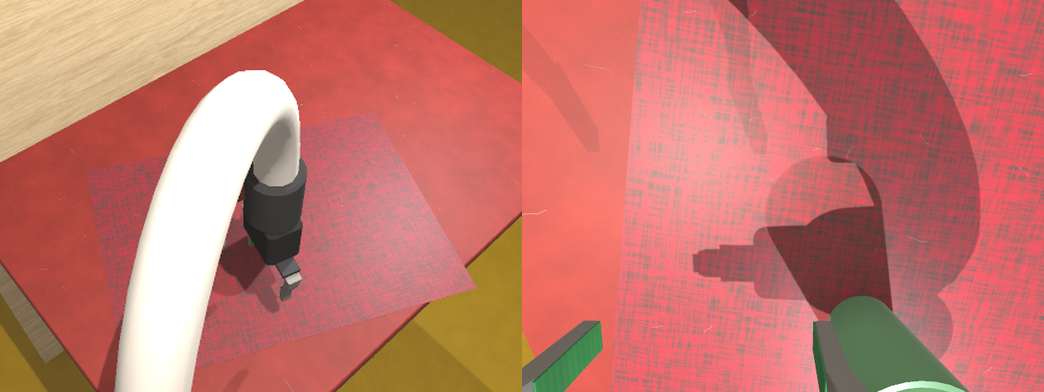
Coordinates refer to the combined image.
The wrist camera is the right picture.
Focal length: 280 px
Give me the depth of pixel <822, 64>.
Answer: Looks like 6.8 inches.
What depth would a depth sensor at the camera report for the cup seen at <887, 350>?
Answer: The cup seen at <887, 350> sits about 5.3 inches away.
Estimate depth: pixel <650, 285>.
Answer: 7.7 inches from the camera.
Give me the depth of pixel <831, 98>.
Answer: Roughly 6.9 inches.
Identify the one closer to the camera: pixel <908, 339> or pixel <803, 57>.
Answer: Looks like pixel <908, 339>.
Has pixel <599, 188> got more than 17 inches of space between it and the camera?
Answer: No.
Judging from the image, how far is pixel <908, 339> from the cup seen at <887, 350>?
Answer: 0.7 inches
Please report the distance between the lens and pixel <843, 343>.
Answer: Estimated at 6.2 inches.
